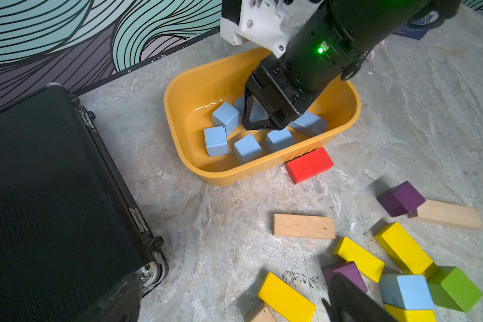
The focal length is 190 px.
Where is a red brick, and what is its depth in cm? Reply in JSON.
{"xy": [309, 165], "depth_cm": 26.9}
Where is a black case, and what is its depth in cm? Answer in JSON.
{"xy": [41, 204], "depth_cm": 20.5}
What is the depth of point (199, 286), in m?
0.232
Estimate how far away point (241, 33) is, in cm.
20.6
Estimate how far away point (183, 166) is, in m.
0.290
